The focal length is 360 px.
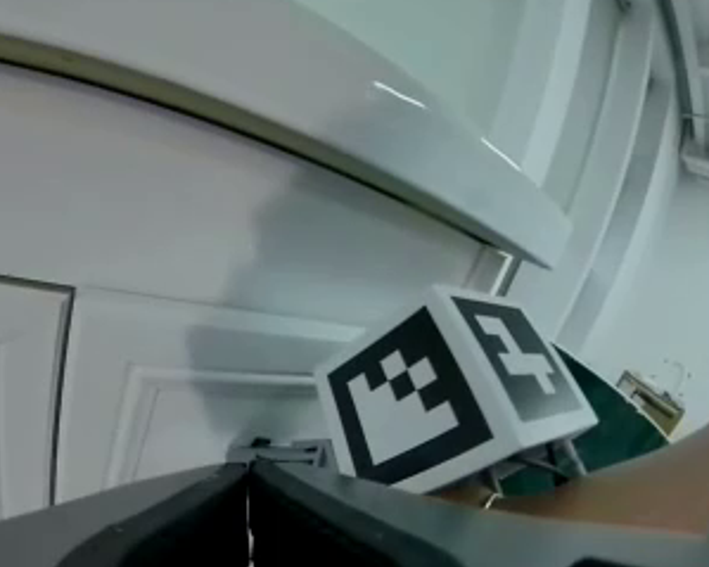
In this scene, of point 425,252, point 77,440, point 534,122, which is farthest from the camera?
point 534,122

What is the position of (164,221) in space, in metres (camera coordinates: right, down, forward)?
(-0.084, -0.029, 0.144)

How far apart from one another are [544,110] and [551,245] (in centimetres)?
110.2

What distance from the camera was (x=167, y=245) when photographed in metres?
0.15

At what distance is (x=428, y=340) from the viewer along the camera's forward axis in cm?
12.8

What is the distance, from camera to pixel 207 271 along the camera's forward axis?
0.17 m

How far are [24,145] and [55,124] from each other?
1.5cm

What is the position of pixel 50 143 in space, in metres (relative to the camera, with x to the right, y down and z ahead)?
(-0.114, -0.059, 0.102)

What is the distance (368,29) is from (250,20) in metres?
0.89

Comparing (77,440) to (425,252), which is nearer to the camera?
(77,440)

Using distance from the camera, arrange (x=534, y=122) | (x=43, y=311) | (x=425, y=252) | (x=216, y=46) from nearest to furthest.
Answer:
(x=216, y=46) < (x=43, y=311) < (x=425, y=252) < (x=534, y=122)

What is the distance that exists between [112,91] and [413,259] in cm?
20.8

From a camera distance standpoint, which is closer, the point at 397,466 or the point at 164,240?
the point at 397,466

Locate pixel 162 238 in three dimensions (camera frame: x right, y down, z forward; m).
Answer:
(-0.086, -0.022, 0.146)

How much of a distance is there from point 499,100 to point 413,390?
1.34m

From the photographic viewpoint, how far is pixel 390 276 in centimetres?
24.8

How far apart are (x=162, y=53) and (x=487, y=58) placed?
50.95 inches

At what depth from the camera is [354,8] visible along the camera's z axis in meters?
0.75

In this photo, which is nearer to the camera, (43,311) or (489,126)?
(43,311)

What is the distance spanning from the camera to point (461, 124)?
180 millimetres

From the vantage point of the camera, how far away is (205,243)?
160 millimetres

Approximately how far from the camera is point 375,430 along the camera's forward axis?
0.13 meters

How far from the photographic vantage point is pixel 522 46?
1.14 meters
